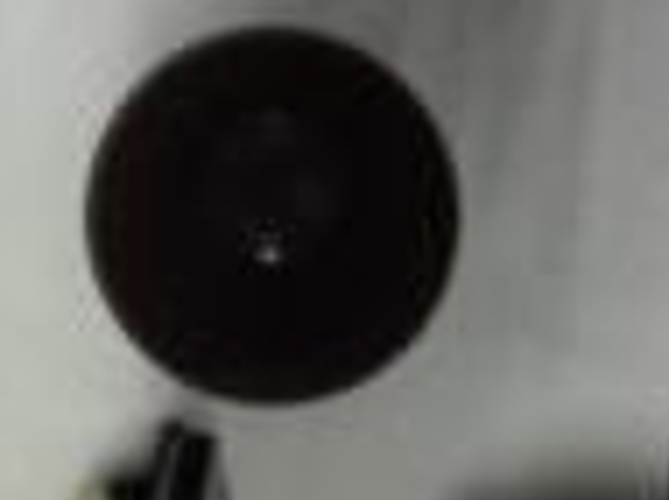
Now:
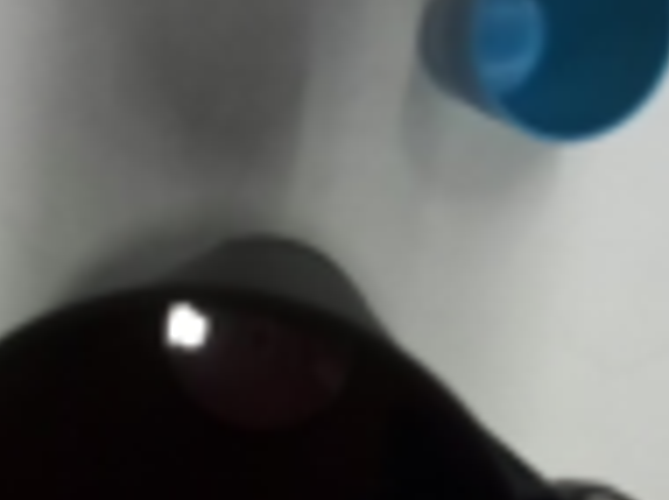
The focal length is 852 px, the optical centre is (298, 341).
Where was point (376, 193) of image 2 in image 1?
out of view
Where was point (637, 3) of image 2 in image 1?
out of view
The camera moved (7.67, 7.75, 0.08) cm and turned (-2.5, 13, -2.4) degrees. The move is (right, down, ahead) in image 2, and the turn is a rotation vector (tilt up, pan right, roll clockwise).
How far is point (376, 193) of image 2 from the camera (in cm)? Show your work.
Match in image 1: out of view, so can't triangulate
Depth by eye: about 39.2 cm
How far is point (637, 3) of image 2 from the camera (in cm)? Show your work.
Match in image 1: out of view, so can't triangulate
Depth by eye: about 32.1 cm
